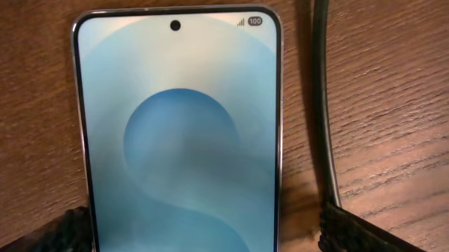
1. Turned a quarter turn clockwise, would the charger at column 323, row 110 sit above the phone at column 179, row 148 in the picture? Format: JSON
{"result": "no"}
2. Suppose the picture is mirrored top-to-bottom. Is the phone at column 179, row 148 then to the right or left of the charger at column 323, row 110? Format: JSON
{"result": "left"}
